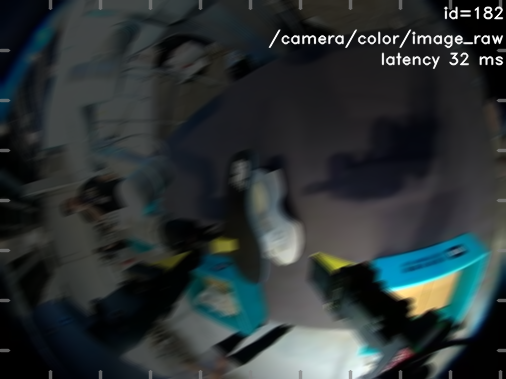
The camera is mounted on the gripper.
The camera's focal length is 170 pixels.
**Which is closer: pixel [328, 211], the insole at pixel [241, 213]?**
The insole at pixel [241, 213]

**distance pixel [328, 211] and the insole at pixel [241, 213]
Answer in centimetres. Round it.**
25 cm

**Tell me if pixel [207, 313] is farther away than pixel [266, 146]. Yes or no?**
Yes

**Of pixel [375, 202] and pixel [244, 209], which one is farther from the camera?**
Pixel [375, 202]

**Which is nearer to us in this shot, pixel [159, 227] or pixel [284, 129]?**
Pixel [159, 227]

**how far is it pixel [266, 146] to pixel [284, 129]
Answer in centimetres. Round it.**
8 cm

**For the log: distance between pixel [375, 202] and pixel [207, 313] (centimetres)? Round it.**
83 cm

